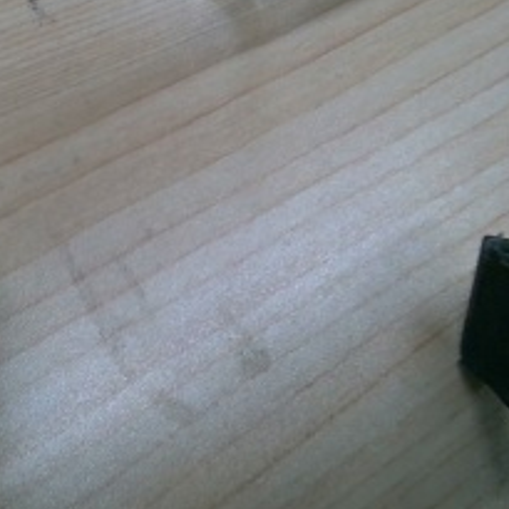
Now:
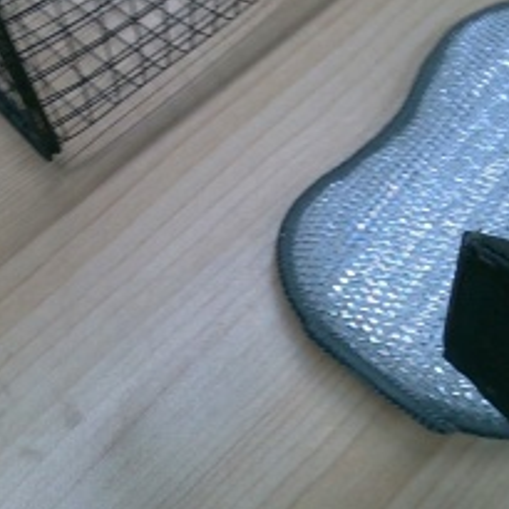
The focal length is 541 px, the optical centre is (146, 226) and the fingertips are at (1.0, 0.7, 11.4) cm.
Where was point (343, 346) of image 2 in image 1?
out of view
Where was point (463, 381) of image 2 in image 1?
out of view
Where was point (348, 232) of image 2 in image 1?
out of view
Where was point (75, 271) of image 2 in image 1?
[271, 129]
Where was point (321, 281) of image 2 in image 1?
out of view
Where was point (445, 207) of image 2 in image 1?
out of view
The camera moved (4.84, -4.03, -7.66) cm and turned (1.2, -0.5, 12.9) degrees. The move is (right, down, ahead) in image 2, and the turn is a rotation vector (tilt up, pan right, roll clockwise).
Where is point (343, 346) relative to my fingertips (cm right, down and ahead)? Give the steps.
In image 1: out of view, so can't triangulate
Depth by eye ≈ 16.0 cm
Right of the camera = (x − centre x) × depth / focal length = (343 − 146) × 16.0 / 541 = 5.8 cm
Down from the camera = (y − centre y) × depth / focal length = (346 − 226) × 16.0 / 541 = 3.5 cm
From the fingertips = (right, down, depth) − fingertips = (5.8, 3.5, 16.0) − (1.0, 0.7, 11.4) = (4.8, 2.8, 4.6) cm
Would the fingertips close on that exact spot? no
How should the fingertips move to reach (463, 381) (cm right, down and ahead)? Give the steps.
In image 1: out of view, so can't triangulate
Depth by eye ≈ 15.0 cm
Right of the camera = (x − centre x) × depth / focal length = (463 − 146) × 15.0 / 541 = 8.8 cm
Down from the camera = (y − centre y) × depth / focal length = (381 − 226) × 15.0 / 541 = 4.3 cm
From the fingertips = (right, down, depth) − fingertips = (8.8, 4.3, 15.0) − (1.0, 0.7, 11.4) = (7.8, 3.6, 3.6) cm
Would the fingertips close on that exact spot? no
